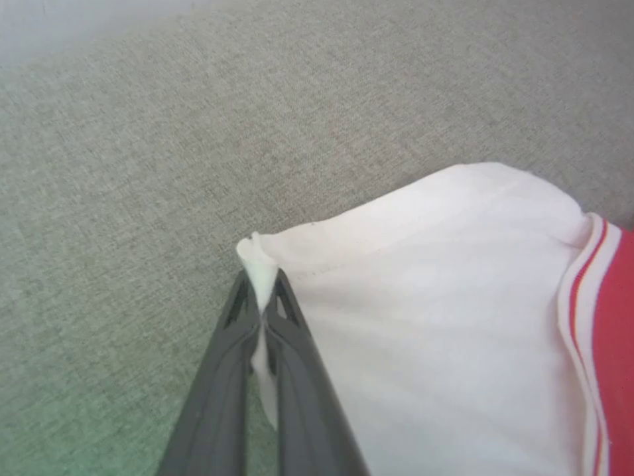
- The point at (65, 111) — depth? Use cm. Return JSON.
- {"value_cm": 12.4}
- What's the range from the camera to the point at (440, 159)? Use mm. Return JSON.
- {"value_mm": 162}
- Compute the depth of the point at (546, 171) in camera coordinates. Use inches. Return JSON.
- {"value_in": 7.0}
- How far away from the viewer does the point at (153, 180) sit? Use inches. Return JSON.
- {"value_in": 4.8}
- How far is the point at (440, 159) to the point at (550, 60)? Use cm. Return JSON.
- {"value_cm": 13.9}
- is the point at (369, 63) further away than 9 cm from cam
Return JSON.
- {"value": true}
